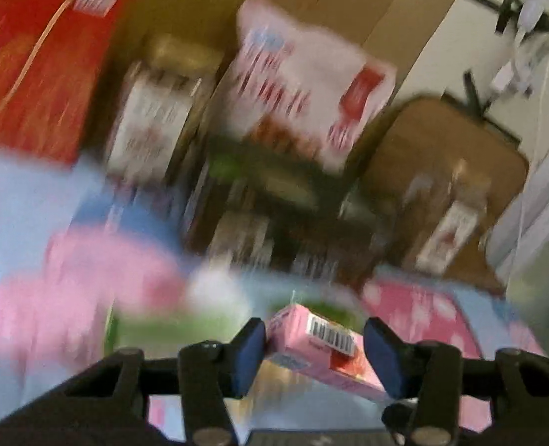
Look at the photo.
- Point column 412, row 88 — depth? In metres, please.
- Depth: 0.511m.
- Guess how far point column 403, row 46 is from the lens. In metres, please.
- Roughly 0.466m from the viewpoint.
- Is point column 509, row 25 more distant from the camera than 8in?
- yes
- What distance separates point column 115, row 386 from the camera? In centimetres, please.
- It's about 8.2cm away.
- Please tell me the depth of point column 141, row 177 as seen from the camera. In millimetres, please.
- Roughly 377mm.
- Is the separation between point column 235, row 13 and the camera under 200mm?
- no
